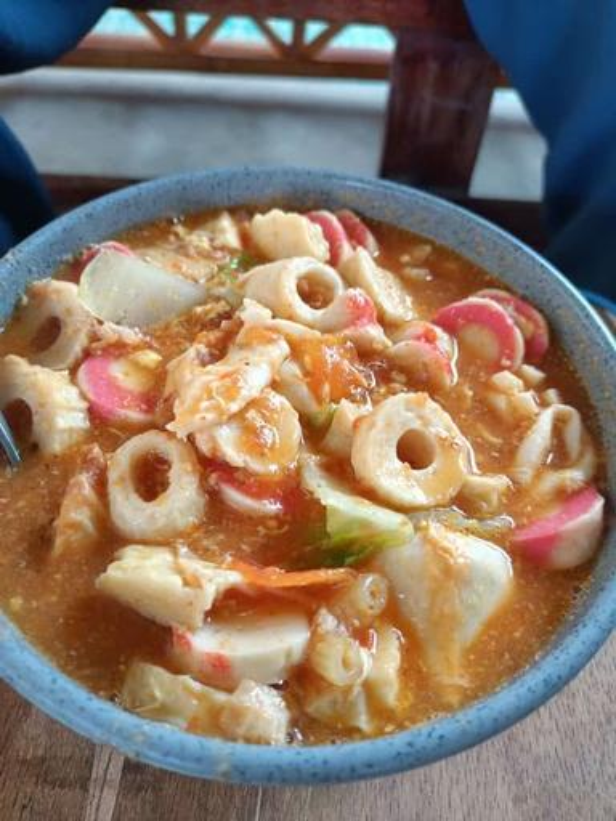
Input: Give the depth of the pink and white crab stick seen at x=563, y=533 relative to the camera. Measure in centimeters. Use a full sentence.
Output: Along the camera's viewing axis, the pink and white crab stick seen at x=563, y=533 is 38.5 cm out.
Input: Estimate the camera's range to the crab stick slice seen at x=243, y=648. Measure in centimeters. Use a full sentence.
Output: Seen from the camera, the crab stick slice seen at x=243, y=648 lies at a depth of 35.2 cm.
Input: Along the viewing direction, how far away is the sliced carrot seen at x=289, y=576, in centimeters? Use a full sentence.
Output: From the viewpoint of this photo, the sliced carrot seen at x=289, y=576 is 36.4 cm away.
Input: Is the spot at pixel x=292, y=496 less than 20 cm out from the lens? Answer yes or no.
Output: no
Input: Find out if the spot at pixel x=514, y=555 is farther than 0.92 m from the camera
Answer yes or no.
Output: no
